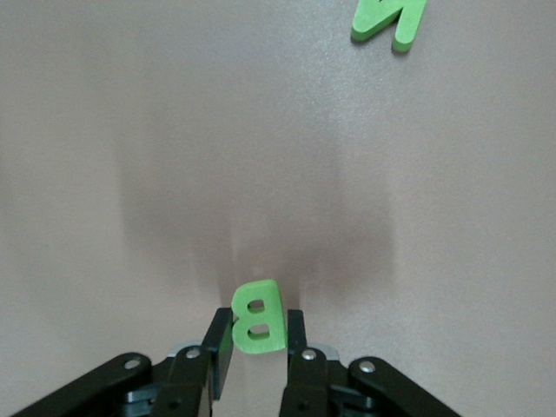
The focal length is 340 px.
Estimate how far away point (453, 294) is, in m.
0.16
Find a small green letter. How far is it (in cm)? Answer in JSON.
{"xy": [267, 314], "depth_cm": 15.4}
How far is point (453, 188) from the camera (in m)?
0.16
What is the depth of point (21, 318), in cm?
18.8
